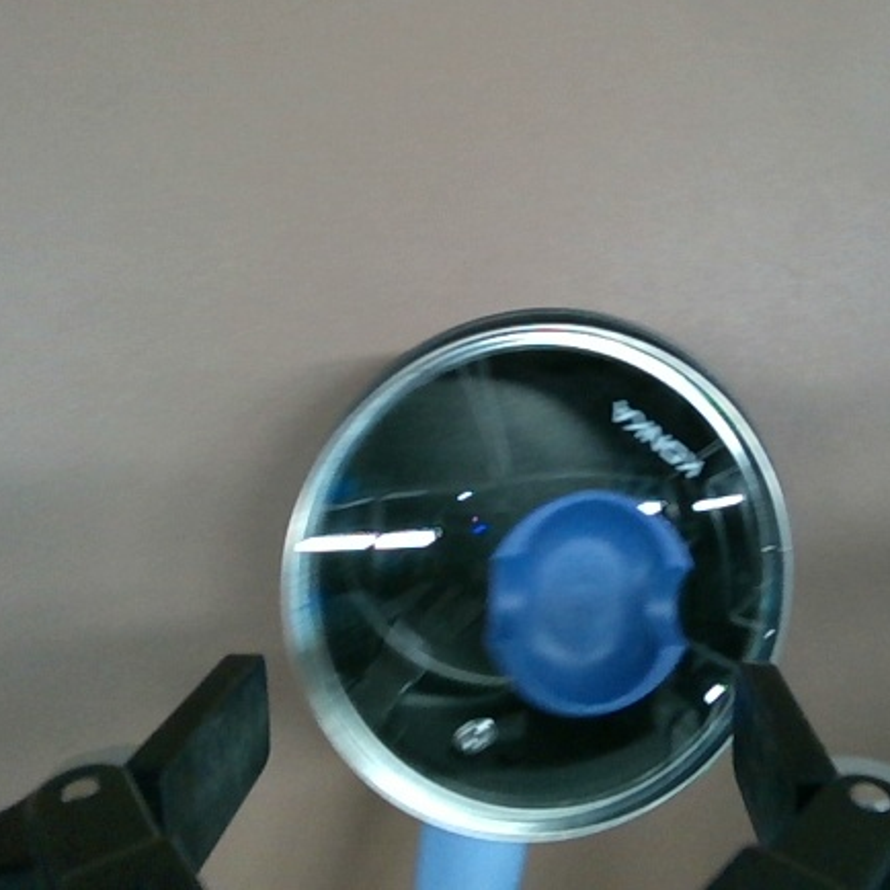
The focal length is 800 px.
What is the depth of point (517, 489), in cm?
26.3
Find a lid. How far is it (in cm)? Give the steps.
Location: (534, 448)
Edge pixels: (404, 807), (668, 345)
Apparent span = √((668 − 404)² + (807 − 345)²) = 532 px
Real span ≈ 17.0 cm
Depth = focal length × real span ÷ apparent span = 800 × 17.0 ÷ 532 = 25.6 cm
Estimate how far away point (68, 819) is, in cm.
9.8
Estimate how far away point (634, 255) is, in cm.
35.6
